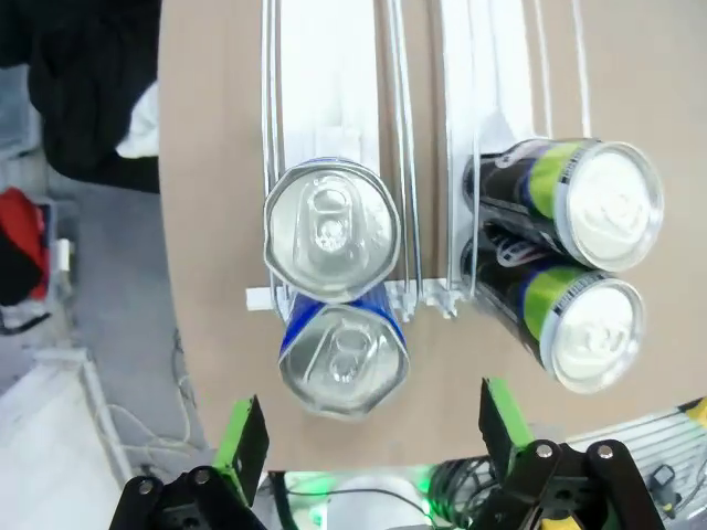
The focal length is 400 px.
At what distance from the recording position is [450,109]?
0.853 feet

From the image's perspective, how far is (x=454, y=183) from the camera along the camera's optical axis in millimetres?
275

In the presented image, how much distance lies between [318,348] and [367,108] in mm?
181

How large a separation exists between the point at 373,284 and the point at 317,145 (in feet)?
0.507

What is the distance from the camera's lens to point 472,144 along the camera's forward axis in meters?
0.267

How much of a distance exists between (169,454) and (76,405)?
17.03 inches

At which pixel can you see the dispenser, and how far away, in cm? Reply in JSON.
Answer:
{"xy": [331, 78], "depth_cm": 25.0}

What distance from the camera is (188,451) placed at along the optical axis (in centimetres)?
141.4

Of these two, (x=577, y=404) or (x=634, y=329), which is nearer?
(x=634, y=329)

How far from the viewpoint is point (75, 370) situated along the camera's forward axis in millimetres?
1241

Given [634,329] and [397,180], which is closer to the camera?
[634,329]

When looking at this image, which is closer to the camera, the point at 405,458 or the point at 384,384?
the point at 384,384

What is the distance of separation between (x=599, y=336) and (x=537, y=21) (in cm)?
24.9

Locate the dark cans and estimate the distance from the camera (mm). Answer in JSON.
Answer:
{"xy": [597, 207], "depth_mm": 140}

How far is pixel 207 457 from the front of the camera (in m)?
1.424

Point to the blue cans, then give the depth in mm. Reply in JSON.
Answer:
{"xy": [331, 230], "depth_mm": 140}

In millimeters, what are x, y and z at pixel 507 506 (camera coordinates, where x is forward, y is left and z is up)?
(75, -32, -48)

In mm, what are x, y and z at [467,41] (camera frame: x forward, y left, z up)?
(246, -77, 178)

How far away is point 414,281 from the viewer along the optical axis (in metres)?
0.294

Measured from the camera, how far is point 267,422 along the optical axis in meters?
0.325
